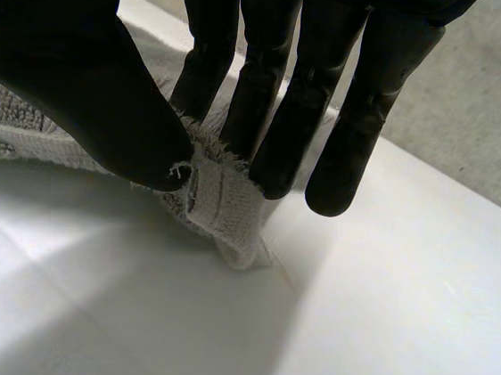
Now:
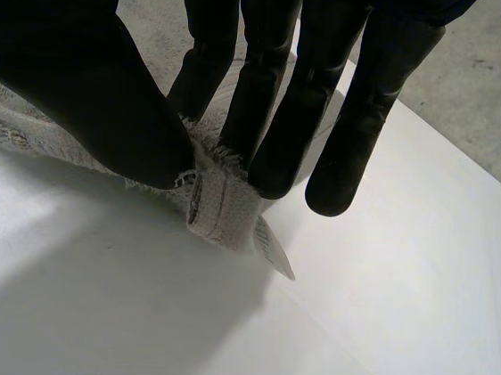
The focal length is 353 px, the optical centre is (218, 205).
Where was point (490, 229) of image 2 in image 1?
out of view
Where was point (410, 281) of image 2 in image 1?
out of view
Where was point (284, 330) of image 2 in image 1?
out of view
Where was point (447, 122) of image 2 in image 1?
[495, 187]
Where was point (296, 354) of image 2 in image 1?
out of view
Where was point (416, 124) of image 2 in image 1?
[462, 193]
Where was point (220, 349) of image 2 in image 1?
out of view
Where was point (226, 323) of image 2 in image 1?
out of view
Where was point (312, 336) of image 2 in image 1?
out of view
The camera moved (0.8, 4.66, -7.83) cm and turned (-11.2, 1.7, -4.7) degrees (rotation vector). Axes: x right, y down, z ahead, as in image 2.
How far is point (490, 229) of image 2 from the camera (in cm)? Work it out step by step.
Same point in image 1: out of view, so can't triangulate
Depth ≈ 39.1 cm
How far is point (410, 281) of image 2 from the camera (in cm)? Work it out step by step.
Same point in image 1: out of view, so can't triangulate
Depth ≈ 24.0 cm
